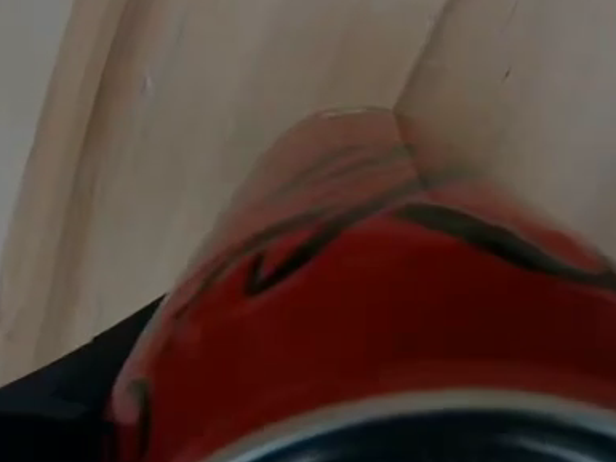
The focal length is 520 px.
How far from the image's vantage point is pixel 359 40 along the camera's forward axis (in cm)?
14.0

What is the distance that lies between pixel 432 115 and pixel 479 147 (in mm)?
17

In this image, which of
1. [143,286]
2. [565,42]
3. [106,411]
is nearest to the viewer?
[106,411]

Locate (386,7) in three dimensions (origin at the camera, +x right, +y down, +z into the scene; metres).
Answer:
(0.021, -0.060, 0.137)

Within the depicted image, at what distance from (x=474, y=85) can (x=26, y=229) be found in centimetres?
14.1

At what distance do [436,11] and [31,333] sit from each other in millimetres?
160

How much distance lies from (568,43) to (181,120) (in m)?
0.11

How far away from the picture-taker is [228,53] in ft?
0.47

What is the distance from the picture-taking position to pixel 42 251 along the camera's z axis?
6.44 inches

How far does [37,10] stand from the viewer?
141 mm

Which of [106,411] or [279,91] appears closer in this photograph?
[106,411]

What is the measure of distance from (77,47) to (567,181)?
0.477 ft

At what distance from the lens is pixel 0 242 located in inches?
6.42

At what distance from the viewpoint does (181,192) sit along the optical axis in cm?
15.6

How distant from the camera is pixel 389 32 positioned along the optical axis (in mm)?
139

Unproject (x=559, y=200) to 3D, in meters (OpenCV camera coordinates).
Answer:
(0.074, -0.009, 0.151)

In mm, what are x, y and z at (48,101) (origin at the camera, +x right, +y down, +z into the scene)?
(-75, -37, 149)

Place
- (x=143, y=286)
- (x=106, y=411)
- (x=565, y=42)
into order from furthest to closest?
(x=143, y=286)
(x=565, y=42)
(x=106, y=411)

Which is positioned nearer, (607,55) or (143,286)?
(607,55)

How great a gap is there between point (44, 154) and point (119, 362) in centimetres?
10.8

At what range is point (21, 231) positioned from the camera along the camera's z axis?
16.2cm

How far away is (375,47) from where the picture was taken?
141 mm
